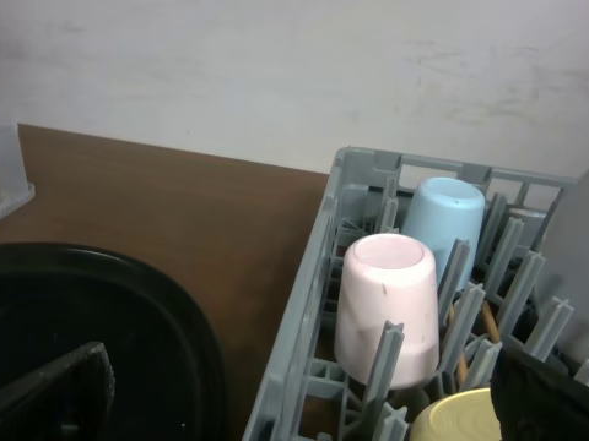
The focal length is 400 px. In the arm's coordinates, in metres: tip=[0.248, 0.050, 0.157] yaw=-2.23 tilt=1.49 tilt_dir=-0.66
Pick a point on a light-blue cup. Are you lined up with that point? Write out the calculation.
Light-blue cup: at (443, 219)
Going straight down, the gripper lands: below the picture
Error right in the picture ≈ 0.123 m
Error up in the picture ≈ 0.222 m
Picture right, in the arm's axes = (cos(yaw), sin(yaw)) = (cos(-2.23), sin(-2.23)) = (-0.612, -0.790)
Picture up, in the arm's axes = (-sin(yaw), cos(yaw)) = (0.790, -0.612)
Move = error right * picture right + error up * picture up = 0.123 * (-0.612, -0.790) + 0.222 * (0.790, -0.612) = (0.100, -0.233) m
New position = tip + move = (0.248, 0.050) + (0.100, -0.233) = (0.348, -0.183) m
Distance to move = sqrt(0.100^2 + (-0.233)^2) = 0.254 m
Lined up (within 0.02 m)? 0.254 >= 0.02, so no
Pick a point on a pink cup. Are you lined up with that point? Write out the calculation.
Pink cup: at (389, 276)
Going straight down, the gripper lands: below the picture
Error right in the picture ≈ 0.057 m
Error up in the picture ≈ 0.125 m
Picture right, in the arm's axes = (cos(yaw), sin(yaw)) = (cos(-2.23), sin(-2.23)) = (-0.612, -0.790)
Picture up, in the arm's axes = (-sin(yaw), cos(yaw)) = (0.790, -0.612)
Move = error right * picture right + error up * picture up = 0.057 * (-0.612, -0.790) + 0.125 * (0.790, -0.612) = (0.064, -0.122) m
New position = tip + move = (0.248, 0.050) + (0.064, -0.122) = (0.312, -0.072) m
Distance to move = sqrt(0.064^2 + (-0.122)^2) = 0.138 m
Lined up (within 0.02 m)? 0.138 >= 0.02, so no
